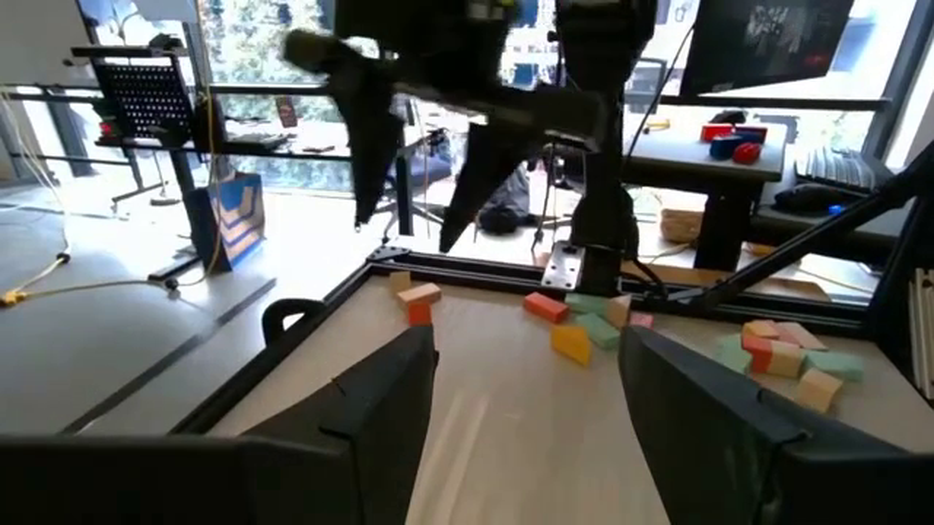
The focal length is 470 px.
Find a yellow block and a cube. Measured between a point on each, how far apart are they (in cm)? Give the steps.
Yellow block: at (569, 336), depth ≈ 58.6 cm
Cube: at (552, 311), depth ≈ 64.8 cm
Gap across the image ≈ 2.7 cm
Depth gap = 64.8 - 58.6 = 6.2 cm
Total distance = sqrt(gap across the image^2 + depth gap^2) = sqrt(2.7^2 + 6.2^2) = 6.8 cm
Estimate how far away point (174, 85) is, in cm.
207.7
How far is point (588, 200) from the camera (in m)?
0.616
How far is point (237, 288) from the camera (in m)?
2.665
